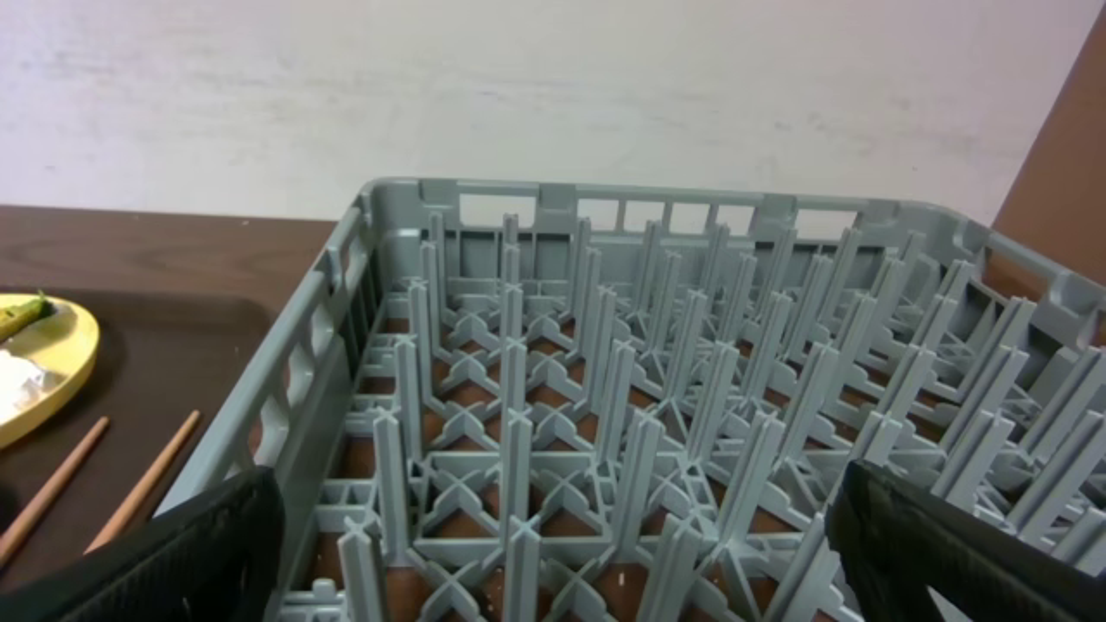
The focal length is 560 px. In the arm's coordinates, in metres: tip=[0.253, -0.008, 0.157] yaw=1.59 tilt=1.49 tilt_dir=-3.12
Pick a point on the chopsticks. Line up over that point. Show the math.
Chopsticks: pixel (142, 489)
Going straight down, the gripper lands: below the image
Gap right in the image ~ -0.202 m
Gap up in the image ~ 0.136 m
Image right, in the arm's axes = (cos(yaw), sin(yaw)) = (cos(1.59), sin(1.59)) = (-0.019, 1.000)
Image up, in the arm's axes = (-sin(yaw), cos(yaw)) = (-1.000, -0.019)
Move = gap right * image right + gap up * image up = -0.202 * (-0.019, 1.000) + 0.136 * (-1.000, -0.019) = (-0.132, -0.205) m
Target = tip + move = (0.253, -0.008) + (-0.132, -0.205) = (0.121, -0.213) m
Length of the move = sqrt((-0.132)**2 + (-0.205)**2) = 0.244 m
Lined up to begin with (within 0.02 m)? 0.244 >= 0.02, so no
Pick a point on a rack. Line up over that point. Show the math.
Rack: pixel (657, 398)
Going straight down, the gripper lands: below the image
Gap right in the image ~ 0.076 m
Gap up in the image ~ 0.230 m
Image right, in the arm's axes = (cos(yaw), sin(yaw)) = (cos(1.59), sin(1.59)) = (-0.019, 1.000)
Image up, in the arm's axes = (-sin(yaw), cos(yaw)) = (-1.000, -0.019)
Move = gap right * image right + gap up * image up = 0.076 * (-0.019, 1.000) + 0.230 * (-1.000, -0.019) = (-0.231, 0.072) m
Target = tip + move = (0.253, -0.008) + (-0.231, 0.072) = (0.022, 0.064) m
Length of the move = sqrt((-0.231)**2 + 0.072**2) = 0.242 m
Lined up to begin with (within 0.02 m)? 0.242 >= 0.02, so no
